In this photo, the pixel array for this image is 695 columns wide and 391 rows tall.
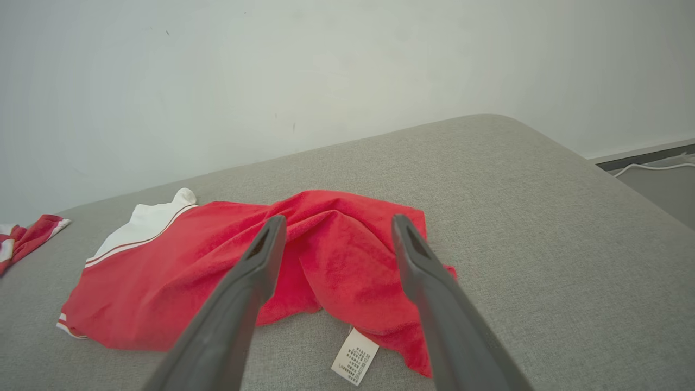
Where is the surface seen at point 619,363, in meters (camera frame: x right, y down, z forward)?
(0.192, 0.120, 0.173)

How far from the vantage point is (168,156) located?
2.107ft

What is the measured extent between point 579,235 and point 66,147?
0.976 metres

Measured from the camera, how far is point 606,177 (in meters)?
0.312

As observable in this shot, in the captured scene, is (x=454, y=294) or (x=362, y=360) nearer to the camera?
(x=454, y=294)

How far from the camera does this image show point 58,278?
0.325 metres

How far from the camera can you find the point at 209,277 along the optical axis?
214mm

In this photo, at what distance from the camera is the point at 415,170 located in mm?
368

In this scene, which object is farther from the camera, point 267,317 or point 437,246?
point 437,246

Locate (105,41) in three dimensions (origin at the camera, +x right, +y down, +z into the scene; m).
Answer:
(-0.471, -0.299, 0.497)

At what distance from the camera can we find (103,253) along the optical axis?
319mm

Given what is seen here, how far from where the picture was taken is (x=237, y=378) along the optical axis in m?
0.063

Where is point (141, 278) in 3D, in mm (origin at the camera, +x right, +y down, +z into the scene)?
(-195, 82, 248)

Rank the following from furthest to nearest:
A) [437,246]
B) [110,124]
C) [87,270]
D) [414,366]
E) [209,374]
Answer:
[110,124]
[87,270]
[437,246]
[414,366]
[209,374]

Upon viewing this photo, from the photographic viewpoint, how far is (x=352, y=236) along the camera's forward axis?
0.217 meters

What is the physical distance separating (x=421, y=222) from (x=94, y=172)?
0.813 metres

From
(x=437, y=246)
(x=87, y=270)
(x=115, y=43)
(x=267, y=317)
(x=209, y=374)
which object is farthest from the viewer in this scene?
(x=115, y=43)

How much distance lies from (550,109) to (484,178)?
0.510m

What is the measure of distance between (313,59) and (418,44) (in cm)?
22.1

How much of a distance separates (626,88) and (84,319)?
1.108m

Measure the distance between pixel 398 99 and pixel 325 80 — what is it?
172mm

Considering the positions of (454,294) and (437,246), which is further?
(437,246)

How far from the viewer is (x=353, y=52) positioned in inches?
21.56
